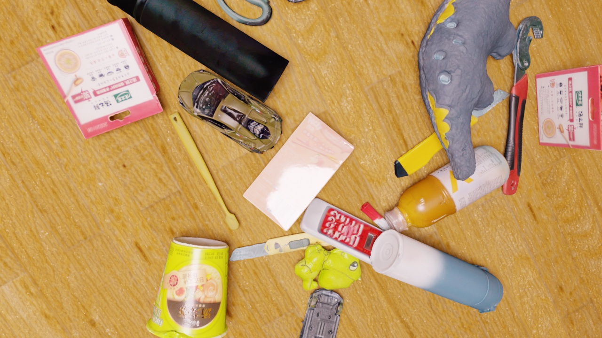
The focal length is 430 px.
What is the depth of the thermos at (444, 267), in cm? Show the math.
Edge pixels: (372, 245), (501, 299)
True size parallel to the image plane ≈ 20.7 cm
Size in the image = √((501 - 372)² + (299 - 245)²) = 140 px
Depth = focal length · true size / size in the image = 430 · 20.7 / 140 = 63.6 cm
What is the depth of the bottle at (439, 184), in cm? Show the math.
Edge pixels: (388, 224), (504, 157)
True size parallel to the image plane ≈ 19.9 cm
Size in the image = √((504 - 388)² + (224 - 157)²) = 134 px
Depth = focal length · true size / size in the image = 430 · 19.9 / 134 = 63.9 cm
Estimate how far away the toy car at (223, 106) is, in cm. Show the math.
Edge pixels: (182, 81), (278, 141)
True size parallel to the image plane ≈ 15.9 cm
Size in the image = √((278 - 182)² + (141 - 81)²) = 113 px
Depth = focal length · true size / size in the image = 430 · 15.9 / 113 = 60.5 cm
